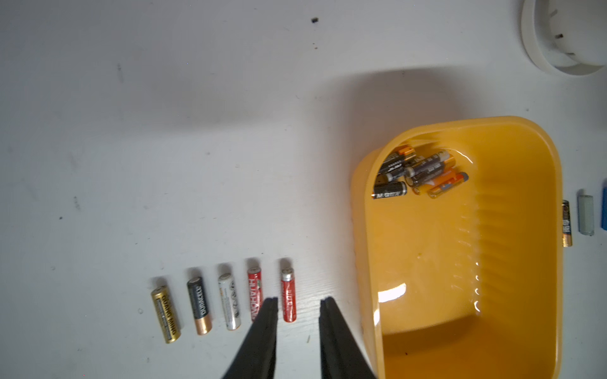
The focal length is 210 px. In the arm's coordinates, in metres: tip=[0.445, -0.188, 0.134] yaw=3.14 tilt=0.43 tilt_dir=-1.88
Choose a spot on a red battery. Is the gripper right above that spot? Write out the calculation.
Red battery: pixel (288, 295)
Spot straight below the gripper: (284, 232)
Error right in the image ~ 0.002 m
Error up in the image ~ -0.055 m
Image right, in the arm's axes = (cos(yaw), sin(yaw)) = (cos(3.14), sin(3.14)) = (-1.000, 0.002)
Image up, in the arm's axes = (-sin(yaw), cos(yaw)) = (-0.002, -1.000)
Move = error right * image right + error up * image up = 0.002 * (-1.000, 0.002) + (-0.055) * (-0.002, -1.000) = (-0.002, 0.055) m
Goal = tip + move = (0.445, -0.188) + (-0.002, 0.055) = (0.443, -0.133) m
Length of the move = sqrt((-0.002)**2 + 0.055**2) = 0.055 m
Lined up (within 0.02 m)? 0.055 >= 0.02, so no
